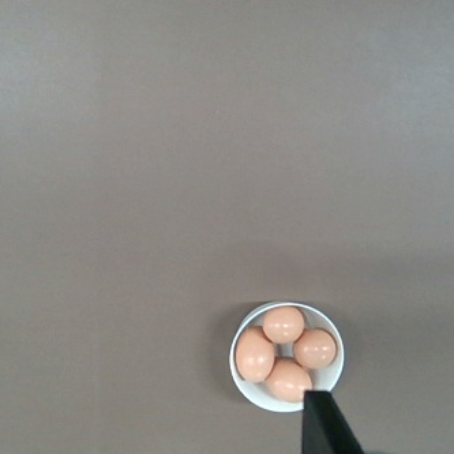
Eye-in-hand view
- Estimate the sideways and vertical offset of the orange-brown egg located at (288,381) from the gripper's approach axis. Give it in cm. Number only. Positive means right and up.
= (+11.5, -15.2)
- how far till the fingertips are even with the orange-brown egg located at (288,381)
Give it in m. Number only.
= 0.344
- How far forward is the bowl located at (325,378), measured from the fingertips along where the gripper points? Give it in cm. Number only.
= 36.8
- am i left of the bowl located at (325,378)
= Yes.
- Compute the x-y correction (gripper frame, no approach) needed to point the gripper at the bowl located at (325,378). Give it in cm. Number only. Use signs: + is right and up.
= (+15.8, -16.1)
